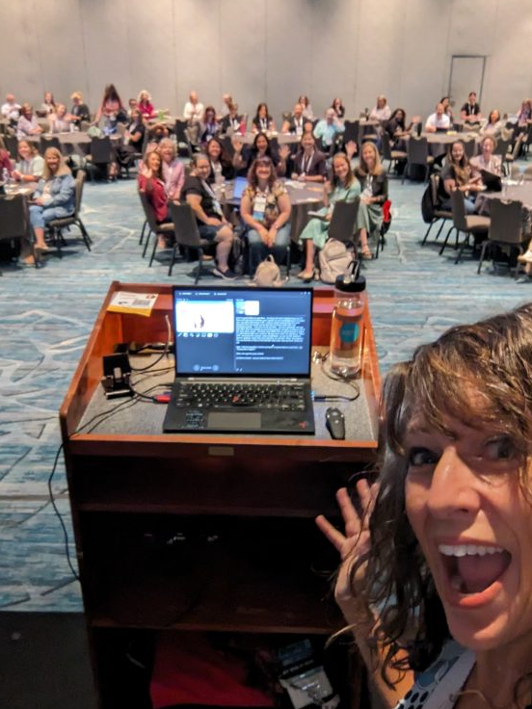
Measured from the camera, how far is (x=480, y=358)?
1.00m

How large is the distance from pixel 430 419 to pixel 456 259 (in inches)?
314

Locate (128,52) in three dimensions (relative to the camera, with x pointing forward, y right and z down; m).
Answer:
(18.71, -3.55, -7.75)

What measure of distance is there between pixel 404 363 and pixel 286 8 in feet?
63.9

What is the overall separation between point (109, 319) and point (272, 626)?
1.26 metres

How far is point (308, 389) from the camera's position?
7.72 feet

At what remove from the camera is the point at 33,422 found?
15.2 ft

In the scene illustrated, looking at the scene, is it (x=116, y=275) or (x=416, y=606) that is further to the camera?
(x=116, y=275)

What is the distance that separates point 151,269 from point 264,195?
1.55m

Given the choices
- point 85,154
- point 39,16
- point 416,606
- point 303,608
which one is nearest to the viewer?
point 416,606

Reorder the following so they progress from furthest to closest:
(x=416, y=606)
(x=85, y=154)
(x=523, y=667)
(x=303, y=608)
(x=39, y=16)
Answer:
(x=39, y=16) → (x=85, y=154) → (x=303, y=608) → (x=416, y=606) → (x=523, y=667)

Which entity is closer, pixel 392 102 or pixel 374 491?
pixel 374 491

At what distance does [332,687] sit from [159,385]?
1239 millimetres

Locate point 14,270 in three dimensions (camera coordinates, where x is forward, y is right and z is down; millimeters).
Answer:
(8142, -2891, -963)

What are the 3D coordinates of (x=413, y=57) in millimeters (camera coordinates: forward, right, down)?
(18903, 3816, -7648)

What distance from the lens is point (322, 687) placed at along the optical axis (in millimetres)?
2413

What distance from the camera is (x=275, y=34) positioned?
18.7m

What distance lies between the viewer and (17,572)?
10.7 ft

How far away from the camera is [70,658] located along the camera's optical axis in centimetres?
280

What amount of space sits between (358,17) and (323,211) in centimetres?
1282

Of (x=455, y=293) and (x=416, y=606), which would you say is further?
(x=455, y=293)

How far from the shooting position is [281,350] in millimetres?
2445

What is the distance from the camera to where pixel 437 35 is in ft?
61.3
